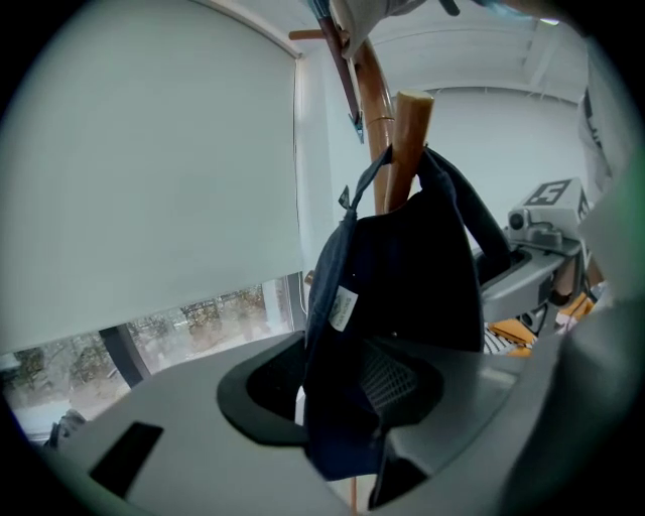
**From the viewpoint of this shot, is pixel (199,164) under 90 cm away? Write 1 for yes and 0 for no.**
1

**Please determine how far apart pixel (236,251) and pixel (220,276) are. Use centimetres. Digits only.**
12.2

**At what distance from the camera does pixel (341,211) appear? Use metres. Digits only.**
0.691

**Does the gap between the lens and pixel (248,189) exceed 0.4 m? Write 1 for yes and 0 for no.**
1

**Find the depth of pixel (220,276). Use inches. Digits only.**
20.9

